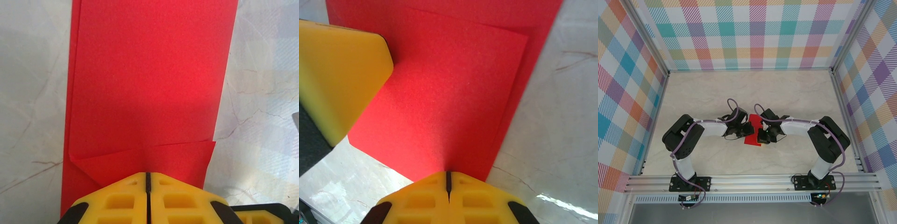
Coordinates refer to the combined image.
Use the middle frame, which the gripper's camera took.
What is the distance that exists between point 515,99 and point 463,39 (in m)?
0.03

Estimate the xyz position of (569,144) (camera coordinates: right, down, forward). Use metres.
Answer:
(0.041, 0.011, 0.060)

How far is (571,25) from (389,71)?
0.204 ft

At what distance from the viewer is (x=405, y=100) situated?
8.5 centimetres

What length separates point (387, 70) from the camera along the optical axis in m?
0.07

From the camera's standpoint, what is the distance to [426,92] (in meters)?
0.08

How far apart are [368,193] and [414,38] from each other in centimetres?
13.7

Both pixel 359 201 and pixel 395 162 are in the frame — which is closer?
pixel 395 162

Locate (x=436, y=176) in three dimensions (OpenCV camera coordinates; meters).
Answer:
(-0.004, 0.029, 0.083)

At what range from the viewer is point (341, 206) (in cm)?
20.2

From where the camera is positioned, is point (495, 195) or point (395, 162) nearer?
point (495, 195)

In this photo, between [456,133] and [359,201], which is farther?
[359,201]

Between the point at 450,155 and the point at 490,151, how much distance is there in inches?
0.78

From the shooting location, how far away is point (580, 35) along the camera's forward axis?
0.05m

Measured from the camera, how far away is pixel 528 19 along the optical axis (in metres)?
0.05

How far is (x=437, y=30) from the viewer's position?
6.3 cm

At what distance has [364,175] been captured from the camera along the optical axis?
0.14 m

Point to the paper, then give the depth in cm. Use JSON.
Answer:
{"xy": [453, 93], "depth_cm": 7.1}
